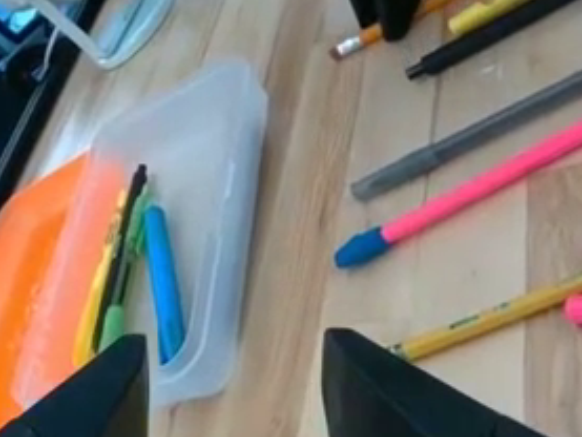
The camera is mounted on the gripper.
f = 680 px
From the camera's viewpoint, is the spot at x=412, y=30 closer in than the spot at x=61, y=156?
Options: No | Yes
Yes
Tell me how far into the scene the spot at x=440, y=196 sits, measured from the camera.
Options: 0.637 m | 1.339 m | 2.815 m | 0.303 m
0.303 m
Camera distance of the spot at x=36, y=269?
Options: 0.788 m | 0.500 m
0.500 m
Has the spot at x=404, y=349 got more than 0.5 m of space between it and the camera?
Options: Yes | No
No
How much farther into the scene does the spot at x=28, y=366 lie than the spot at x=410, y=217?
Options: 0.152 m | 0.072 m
0.072 m
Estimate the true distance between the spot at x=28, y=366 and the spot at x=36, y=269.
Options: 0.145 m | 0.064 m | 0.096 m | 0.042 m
0.145 m
